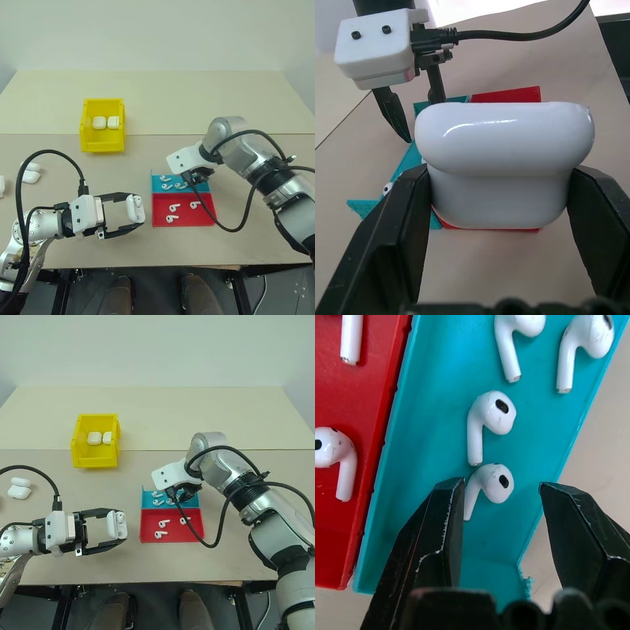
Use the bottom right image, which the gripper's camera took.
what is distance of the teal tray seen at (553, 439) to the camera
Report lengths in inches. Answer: It's 4.2 inches away.
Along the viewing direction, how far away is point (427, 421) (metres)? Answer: That's 0.100 metres.
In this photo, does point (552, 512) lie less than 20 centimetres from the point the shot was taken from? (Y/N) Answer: Y
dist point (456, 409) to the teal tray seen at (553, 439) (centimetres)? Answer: Approximately 4.1 centimetres.
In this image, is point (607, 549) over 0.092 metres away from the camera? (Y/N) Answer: N
